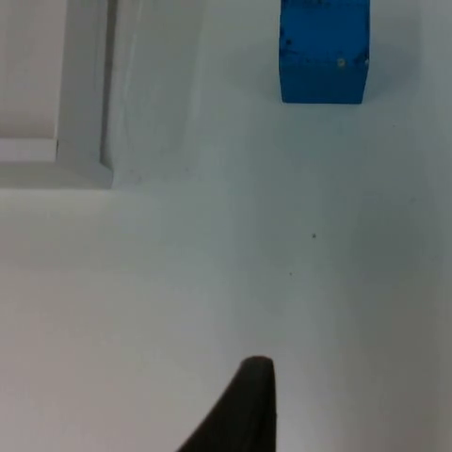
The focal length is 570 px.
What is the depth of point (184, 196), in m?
0.357
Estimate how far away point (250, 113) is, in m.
0.367
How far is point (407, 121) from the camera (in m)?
0.365
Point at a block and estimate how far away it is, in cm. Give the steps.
Location: (324, 53)
Endpoints: (279, 52), (369, 52)
Apparent span = 369 − 279 = 90 px
True span ≈ 5.0 cm
Distance = focal length × true span ÷ apparent span = 570 × 5.0 ÷ 90 = 31.7 cm
